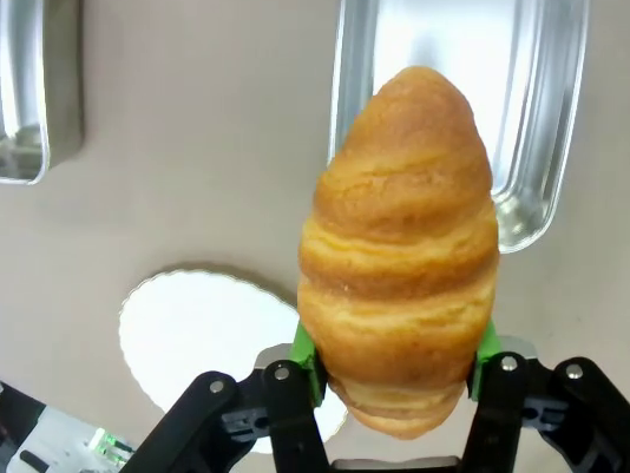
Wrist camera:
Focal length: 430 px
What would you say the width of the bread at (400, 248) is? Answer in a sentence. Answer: The width across the bread at (400, 248) works out to 5.7cm.
